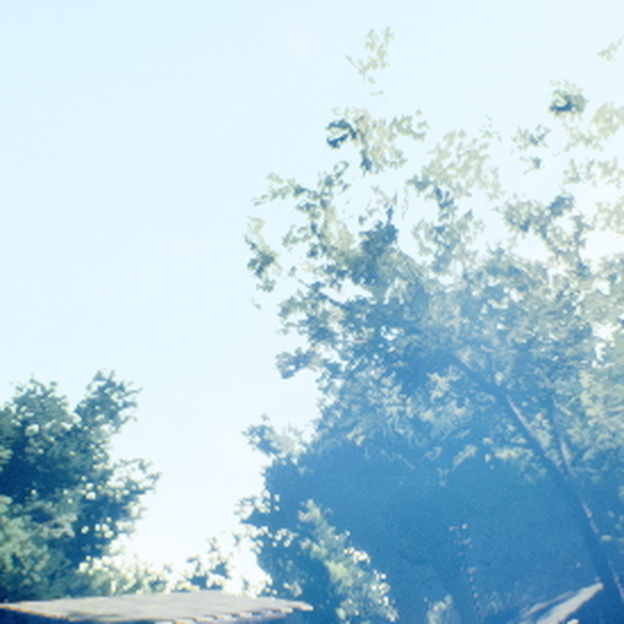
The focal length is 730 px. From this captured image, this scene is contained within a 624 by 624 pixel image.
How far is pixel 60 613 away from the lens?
90.7 ft

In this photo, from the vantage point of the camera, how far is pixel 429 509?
2736 inches

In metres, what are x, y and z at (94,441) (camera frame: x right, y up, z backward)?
(-13.77, -8.77, -48.54)

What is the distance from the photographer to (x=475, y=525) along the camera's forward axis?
76.7 metres

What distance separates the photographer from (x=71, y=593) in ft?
141

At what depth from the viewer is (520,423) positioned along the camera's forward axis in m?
26.2

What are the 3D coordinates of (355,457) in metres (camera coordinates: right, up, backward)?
(5.09, -16.24, -77.70)

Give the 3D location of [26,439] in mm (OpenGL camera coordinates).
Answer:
(-18955, -9016, -51217)

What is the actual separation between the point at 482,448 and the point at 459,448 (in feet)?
15.0

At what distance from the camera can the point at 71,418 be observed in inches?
2192

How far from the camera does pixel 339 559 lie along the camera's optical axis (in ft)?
197

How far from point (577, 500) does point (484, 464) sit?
153 ft

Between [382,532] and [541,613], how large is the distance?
2071cm

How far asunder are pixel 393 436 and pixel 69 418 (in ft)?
114

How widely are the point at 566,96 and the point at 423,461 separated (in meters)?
55.7

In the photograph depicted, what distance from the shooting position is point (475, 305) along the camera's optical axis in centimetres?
2253

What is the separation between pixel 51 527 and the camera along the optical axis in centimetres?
4328
